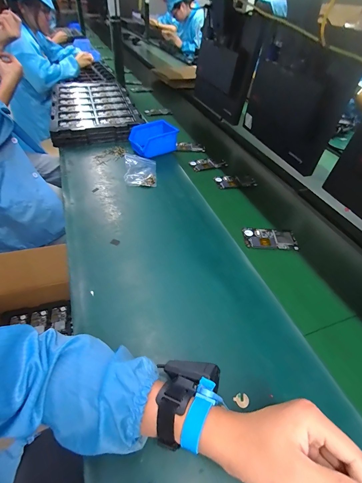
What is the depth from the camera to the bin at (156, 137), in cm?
84.3
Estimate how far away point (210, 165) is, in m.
0.838
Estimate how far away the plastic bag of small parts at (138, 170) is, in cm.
75.1
